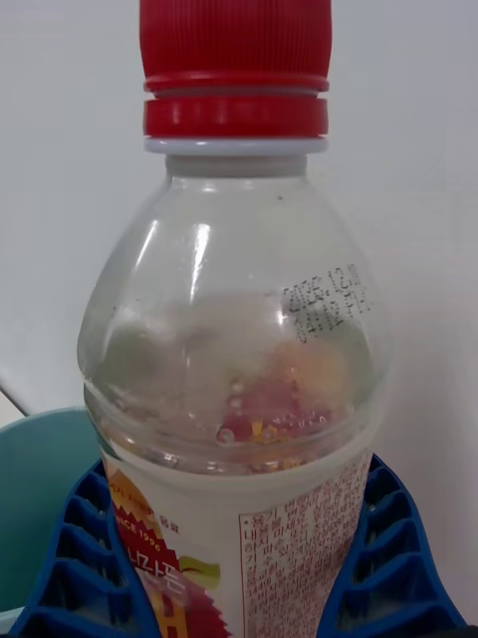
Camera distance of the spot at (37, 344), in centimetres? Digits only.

53.0

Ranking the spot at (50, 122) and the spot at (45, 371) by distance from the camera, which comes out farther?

spot at (45, 371)

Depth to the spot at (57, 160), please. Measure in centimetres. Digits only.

33.8

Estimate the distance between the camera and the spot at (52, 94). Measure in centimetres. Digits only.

30.5

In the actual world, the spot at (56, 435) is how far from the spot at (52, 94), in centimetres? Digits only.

27.8

